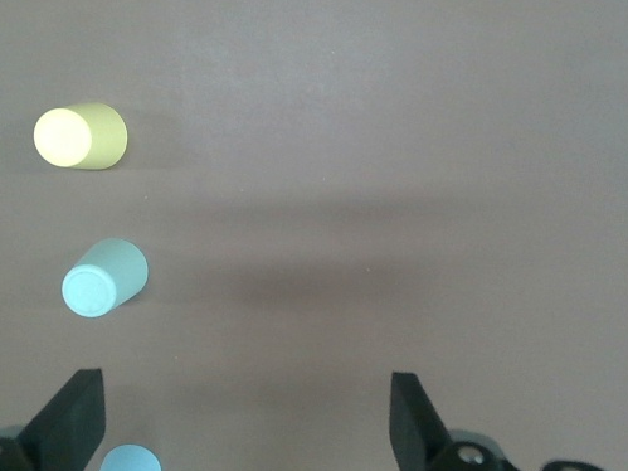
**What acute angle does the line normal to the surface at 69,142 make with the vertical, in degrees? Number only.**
3

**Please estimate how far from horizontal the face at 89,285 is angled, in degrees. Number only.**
2

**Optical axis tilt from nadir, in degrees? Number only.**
12

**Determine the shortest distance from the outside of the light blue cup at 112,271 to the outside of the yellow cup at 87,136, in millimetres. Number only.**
80

